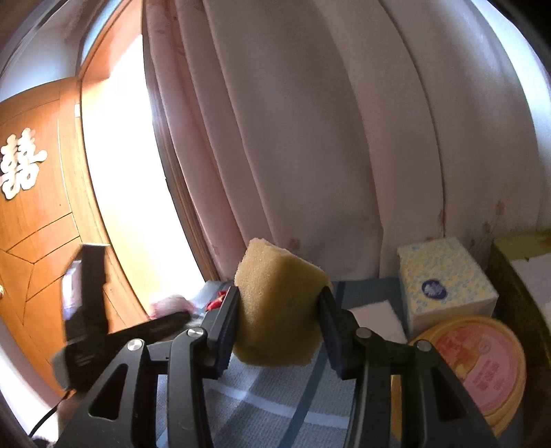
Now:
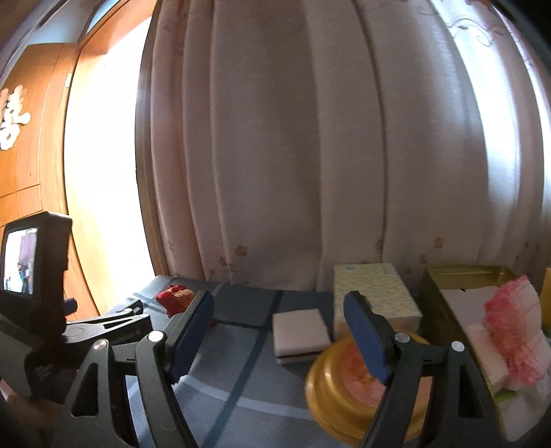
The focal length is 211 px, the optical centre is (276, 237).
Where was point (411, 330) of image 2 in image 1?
[487, 314]
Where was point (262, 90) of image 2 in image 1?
[282, 65]
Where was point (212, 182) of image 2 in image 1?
[249, 173]
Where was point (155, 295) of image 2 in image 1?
[207, 302]
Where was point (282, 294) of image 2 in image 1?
[344, 285]
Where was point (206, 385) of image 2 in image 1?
[269, 402]
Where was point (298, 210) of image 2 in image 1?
[351, 189]
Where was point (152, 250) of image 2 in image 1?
[198, 256]
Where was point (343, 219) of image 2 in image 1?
[401, 193]
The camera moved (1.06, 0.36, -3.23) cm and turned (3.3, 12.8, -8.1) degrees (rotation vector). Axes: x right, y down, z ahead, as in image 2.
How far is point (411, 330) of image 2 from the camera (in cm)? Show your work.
Match in image 1: (487, 314)
Lens distortion: too large to triangulate
Estimated depth ≈ 17.3 cm
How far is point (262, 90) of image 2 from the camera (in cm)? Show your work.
Match in image 1: (282, 65)
Lens distortion: too large to triangulate
Estimated depth ≈ 23.0 cm
